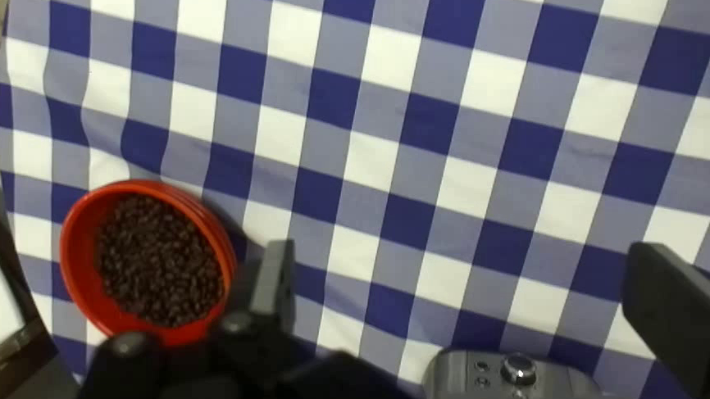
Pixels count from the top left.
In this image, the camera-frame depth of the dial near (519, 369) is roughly 48.3 cm.
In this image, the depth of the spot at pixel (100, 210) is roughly 52.4 cm.
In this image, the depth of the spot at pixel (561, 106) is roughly 45.8 cm.
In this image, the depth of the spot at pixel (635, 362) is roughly 51.2 cm.
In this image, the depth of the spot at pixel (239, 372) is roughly 10.5 cm.
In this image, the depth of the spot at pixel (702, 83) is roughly 43.4 cm.
